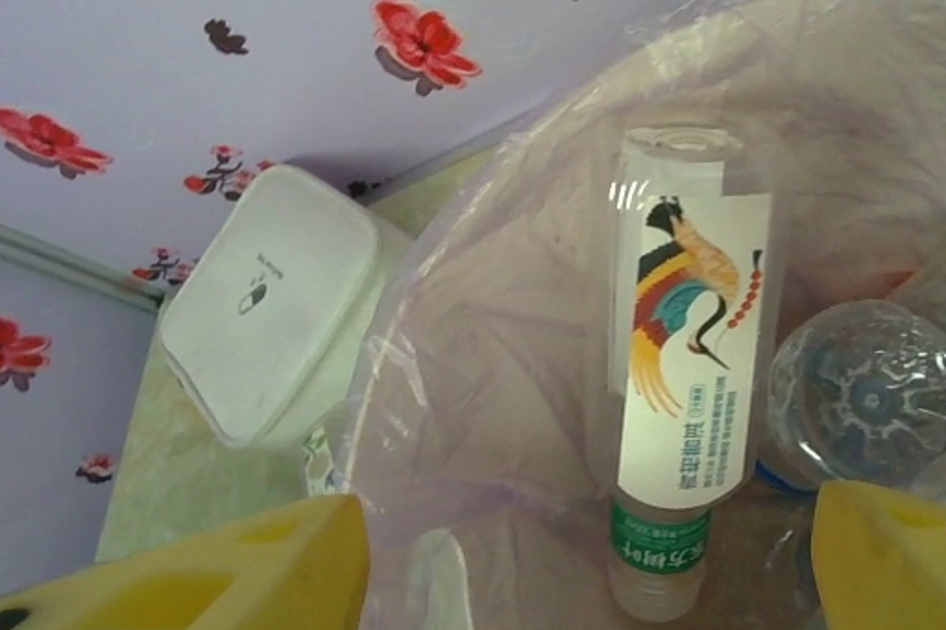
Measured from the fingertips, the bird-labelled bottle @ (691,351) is 5.4 inches away.
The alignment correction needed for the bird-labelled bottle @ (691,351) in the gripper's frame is 1.4 inches right and 2.1 inches down.
